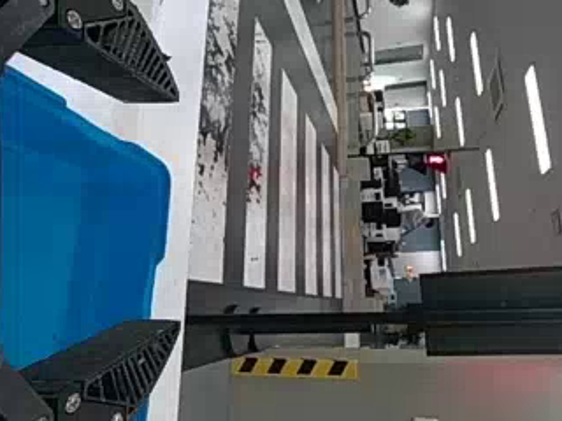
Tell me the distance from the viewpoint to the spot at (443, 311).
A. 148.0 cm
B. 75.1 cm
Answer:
A
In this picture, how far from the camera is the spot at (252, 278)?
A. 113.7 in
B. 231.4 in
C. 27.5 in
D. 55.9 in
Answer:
A
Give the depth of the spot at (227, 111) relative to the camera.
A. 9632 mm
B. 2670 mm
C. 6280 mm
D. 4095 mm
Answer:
B
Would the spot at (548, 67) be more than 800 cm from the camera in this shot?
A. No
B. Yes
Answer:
A
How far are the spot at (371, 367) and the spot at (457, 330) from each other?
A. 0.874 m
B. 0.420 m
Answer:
A
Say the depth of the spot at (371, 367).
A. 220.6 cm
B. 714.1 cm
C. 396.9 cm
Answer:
A
